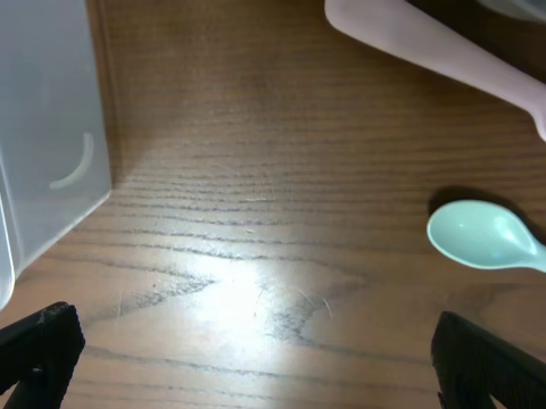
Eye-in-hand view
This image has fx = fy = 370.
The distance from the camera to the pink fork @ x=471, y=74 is 17 centimetres.
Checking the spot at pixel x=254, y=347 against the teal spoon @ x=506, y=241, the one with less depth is the teal spoon @ x=506, y=241.
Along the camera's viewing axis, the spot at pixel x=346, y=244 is 20 centimetres out.
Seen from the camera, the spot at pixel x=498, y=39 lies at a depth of 17 centimetres.
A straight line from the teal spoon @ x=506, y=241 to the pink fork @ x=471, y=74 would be 8 centimetres long.
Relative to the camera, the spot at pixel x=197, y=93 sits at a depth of 18 centimetres.
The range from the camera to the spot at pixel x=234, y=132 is 18 centimetres.
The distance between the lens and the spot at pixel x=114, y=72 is 18 centimetres.
